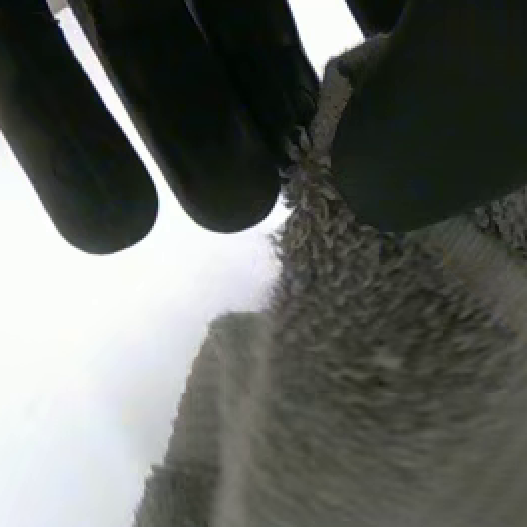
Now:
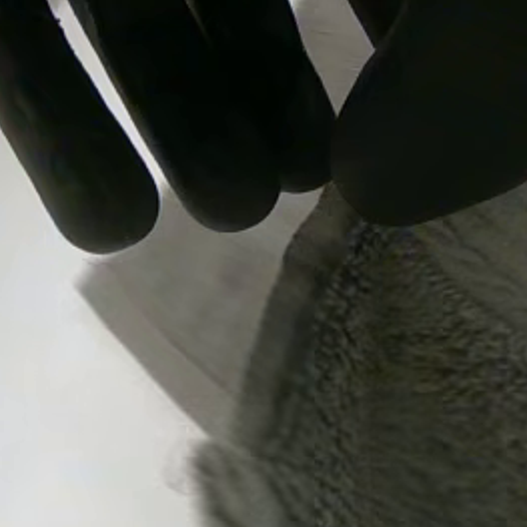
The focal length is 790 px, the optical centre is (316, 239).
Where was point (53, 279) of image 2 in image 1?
out of view
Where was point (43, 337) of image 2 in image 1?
out of view
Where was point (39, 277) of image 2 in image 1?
out of view
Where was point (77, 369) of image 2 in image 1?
out of view
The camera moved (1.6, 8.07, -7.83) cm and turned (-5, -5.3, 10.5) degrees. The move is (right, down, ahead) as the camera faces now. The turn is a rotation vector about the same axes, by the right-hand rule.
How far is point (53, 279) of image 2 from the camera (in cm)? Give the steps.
Same point in image 1: out of view, so can't triangulate
Estimated depth ≈ 53.1 cm
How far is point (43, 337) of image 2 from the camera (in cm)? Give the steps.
Same point in image 1: out of view, so can't triangulate
Estimated depth ≈ 50.8 cm
